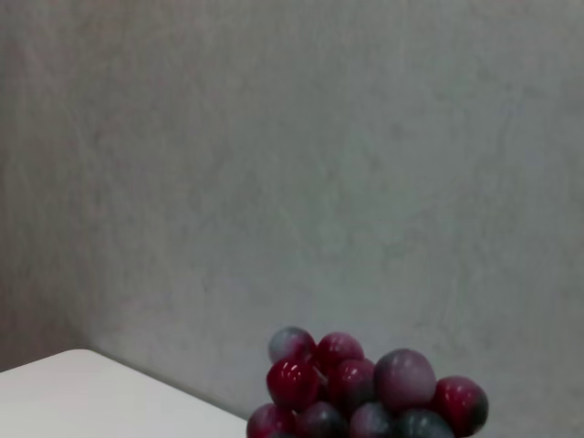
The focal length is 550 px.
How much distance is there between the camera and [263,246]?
2.151 ft

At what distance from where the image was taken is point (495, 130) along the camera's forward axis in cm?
49.7

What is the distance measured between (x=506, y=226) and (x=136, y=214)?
491 mm

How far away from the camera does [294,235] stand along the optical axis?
62.9cm

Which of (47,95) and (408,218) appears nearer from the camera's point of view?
(408,218)

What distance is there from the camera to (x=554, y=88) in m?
0.468

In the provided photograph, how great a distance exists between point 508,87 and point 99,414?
1.941 feet

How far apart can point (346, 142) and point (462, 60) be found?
0.138 m

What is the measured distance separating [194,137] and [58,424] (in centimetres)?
37.9

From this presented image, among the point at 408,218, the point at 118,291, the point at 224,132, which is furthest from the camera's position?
the point at 118,291

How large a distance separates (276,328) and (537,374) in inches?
11.34

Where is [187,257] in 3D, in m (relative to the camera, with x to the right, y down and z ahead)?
(-0.145, 0.049, 0.726)

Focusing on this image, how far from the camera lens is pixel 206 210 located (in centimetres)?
69.6

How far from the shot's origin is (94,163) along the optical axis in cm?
80.0

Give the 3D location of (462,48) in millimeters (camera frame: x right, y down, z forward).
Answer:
(148, -155, 504)

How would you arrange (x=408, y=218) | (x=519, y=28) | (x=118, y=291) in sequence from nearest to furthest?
(x=519, y=28) < (x=408, y=218) < (x=118, y=291)

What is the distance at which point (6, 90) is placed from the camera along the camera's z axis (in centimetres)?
88.7

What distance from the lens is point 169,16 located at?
686 millimetres

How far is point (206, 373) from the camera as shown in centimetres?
73.4

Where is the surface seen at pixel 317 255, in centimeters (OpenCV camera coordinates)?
(2.1, 3.9, 61.5)

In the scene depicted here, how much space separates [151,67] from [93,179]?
0.197 metres

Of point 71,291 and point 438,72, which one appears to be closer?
point 438,72

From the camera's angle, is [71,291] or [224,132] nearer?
[224,132]
